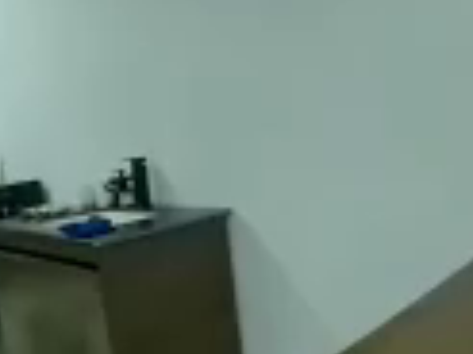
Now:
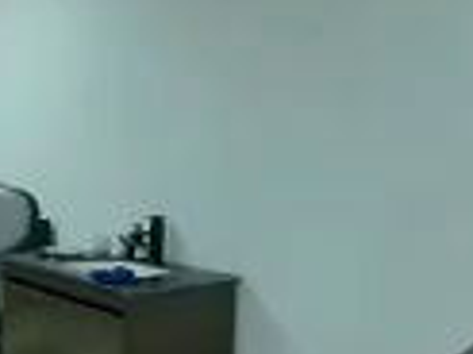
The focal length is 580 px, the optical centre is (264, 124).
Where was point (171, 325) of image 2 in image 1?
[163, 269]
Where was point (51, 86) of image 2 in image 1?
[19, 41]
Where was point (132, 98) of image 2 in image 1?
[95, 36]
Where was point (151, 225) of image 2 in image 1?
[133, 168]
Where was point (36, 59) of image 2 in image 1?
[1, 16]
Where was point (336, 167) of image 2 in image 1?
[310, 72]
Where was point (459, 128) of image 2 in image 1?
[440, 6]
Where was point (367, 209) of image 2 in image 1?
[350, 115]
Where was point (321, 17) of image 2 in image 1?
out of view
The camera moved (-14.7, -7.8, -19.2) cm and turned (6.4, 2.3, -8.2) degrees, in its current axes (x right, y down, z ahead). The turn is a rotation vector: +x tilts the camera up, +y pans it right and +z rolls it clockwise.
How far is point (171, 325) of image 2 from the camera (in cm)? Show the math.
Same point in image 1: (163, 269)
Lens distortion: too large to triangulate
Depth ≈ 166.2 cm
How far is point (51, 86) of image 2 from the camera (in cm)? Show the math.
Same point in image 1: (19, 41)
Lens distortion: too large to triangulate
Depth ≈ 269.4 cm
